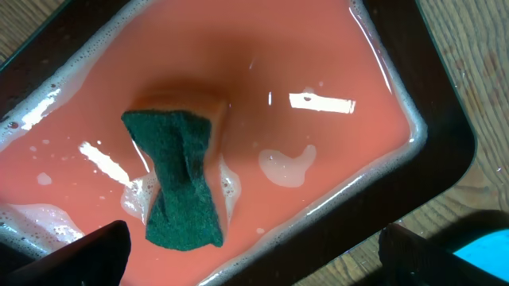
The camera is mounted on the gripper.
Operator: If the end effector travels 3 cm straight along where it's pointed, does it stop short of the sponge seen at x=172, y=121?
Robot: yes
Operator: Gripper needs to face the sponge. What's the shift across and up/down?
Robot: left by 4.1 cm, up by 2.5 cm
